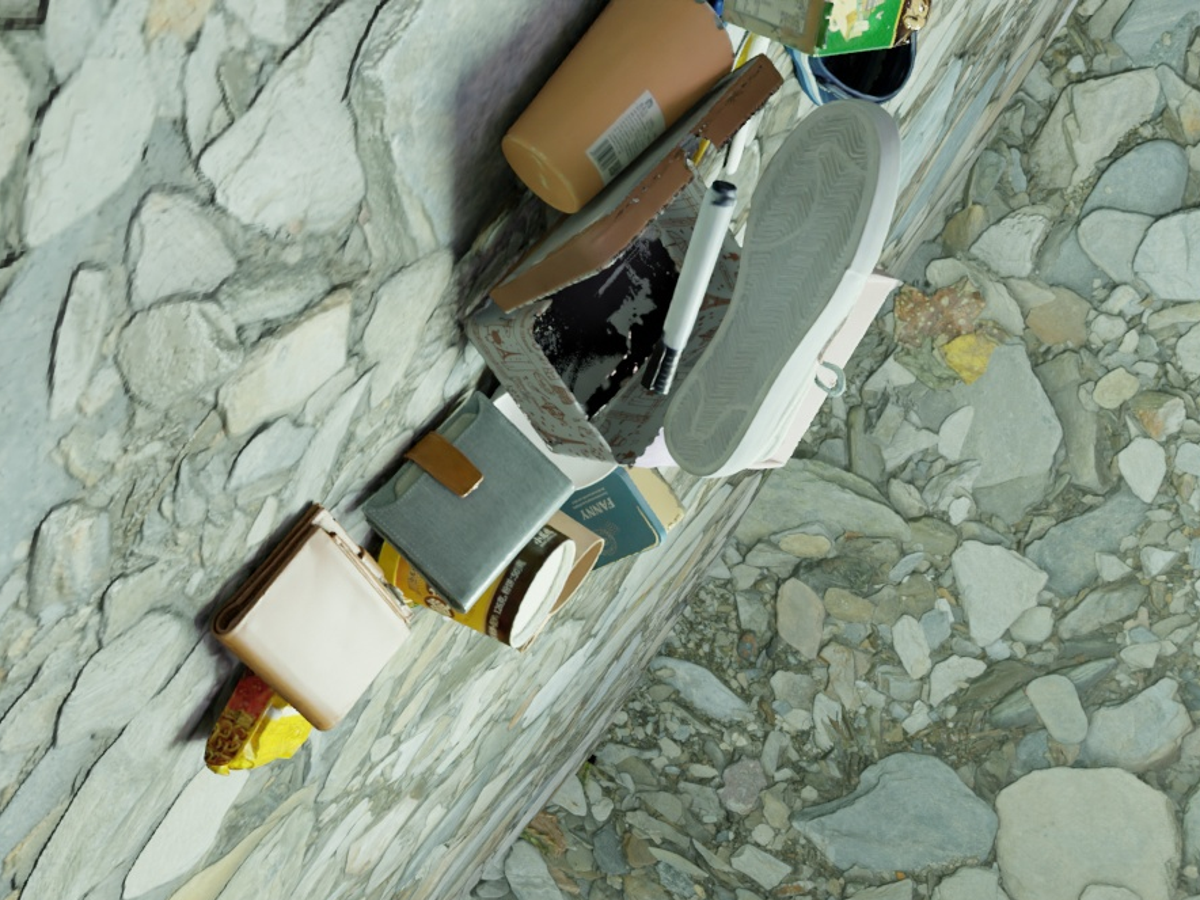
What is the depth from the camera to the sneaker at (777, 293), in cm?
75.8
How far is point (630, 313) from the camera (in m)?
0.961
